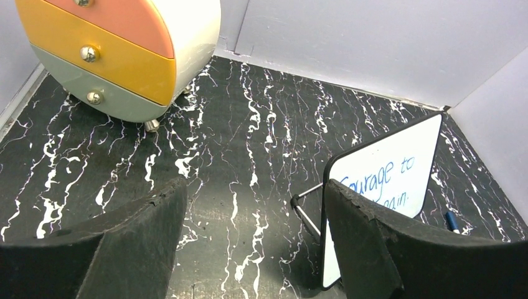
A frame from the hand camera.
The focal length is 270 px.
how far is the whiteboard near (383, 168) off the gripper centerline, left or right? right by 0.178 meters
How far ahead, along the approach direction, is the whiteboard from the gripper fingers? about 0.142 meters
